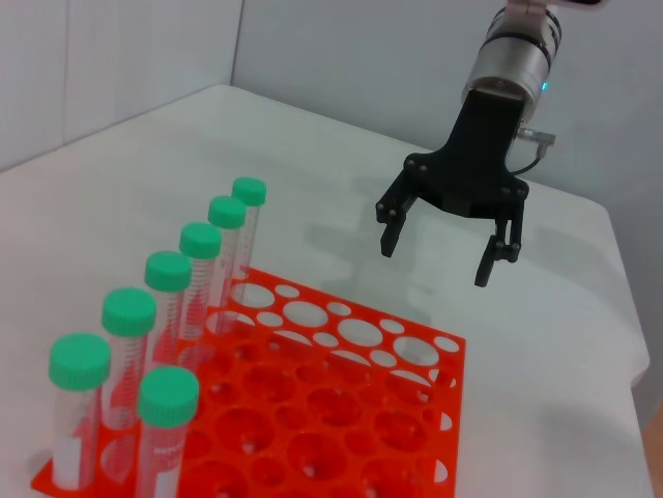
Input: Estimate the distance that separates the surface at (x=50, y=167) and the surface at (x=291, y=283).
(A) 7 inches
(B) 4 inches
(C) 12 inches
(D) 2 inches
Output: (C) 12 inches
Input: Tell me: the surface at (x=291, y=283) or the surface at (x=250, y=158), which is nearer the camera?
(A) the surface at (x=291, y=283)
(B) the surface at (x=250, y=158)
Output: (A) the surface at (x=291, y=283)
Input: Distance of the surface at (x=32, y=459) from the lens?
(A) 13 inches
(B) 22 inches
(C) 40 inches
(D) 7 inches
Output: (A) 13 inches
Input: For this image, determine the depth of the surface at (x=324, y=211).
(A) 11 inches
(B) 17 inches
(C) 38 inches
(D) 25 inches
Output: (D) 25 inches
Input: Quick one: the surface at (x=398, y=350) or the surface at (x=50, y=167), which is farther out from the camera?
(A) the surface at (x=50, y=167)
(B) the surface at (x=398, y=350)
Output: (A) the surface at (x=50, y=167)
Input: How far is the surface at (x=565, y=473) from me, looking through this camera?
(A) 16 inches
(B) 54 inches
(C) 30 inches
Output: (A) 16 inches
